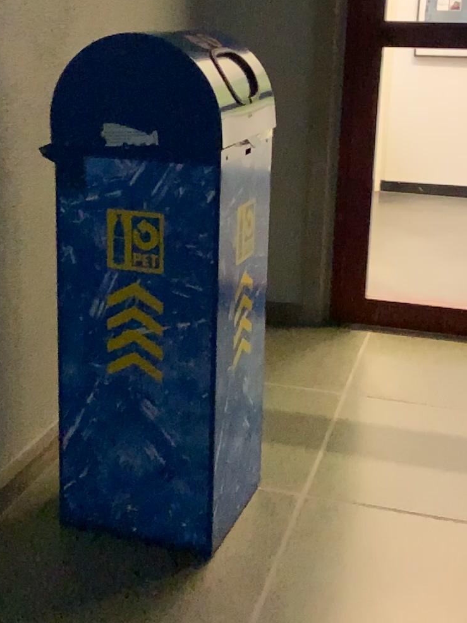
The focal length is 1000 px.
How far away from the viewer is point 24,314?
7.71ft

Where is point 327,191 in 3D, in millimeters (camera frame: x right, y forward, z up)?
(338, 3609, 431)

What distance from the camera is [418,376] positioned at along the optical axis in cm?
324

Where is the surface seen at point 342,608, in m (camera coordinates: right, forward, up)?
(0.21, 2.03, -0.58)

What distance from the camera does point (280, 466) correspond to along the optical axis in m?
2.60

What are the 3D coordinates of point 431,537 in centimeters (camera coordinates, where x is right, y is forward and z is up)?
(44, 231, -50)

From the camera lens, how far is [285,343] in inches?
139

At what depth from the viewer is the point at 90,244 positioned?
2.07 m

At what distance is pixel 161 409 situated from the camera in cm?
211

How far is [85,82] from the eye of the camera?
1964mm

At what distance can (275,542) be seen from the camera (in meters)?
2.26

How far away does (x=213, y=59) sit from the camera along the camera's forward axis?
2017 mm
